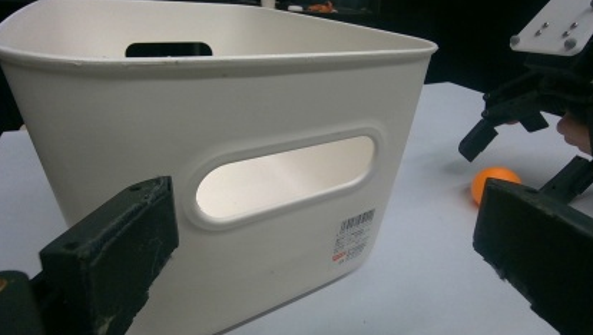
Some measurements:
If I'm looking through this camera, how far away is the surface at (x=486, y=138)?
about 31.4 centimetres
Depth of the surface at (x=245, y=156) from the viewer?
about 12.0 centimetres
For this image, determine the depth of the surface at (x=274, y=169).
about 32.5 centimetres
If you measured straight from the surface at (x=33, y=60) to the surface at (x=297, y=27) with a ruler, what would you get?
about 21.0 centimetres
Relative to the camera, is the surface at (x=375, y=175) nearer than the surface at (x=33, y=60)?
no
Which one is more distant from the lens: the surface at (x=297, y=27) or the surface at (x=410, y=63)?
the surface at (x=297, y=27)
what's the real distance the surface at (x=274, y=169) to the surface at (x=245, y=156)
about 20.5 centimetres
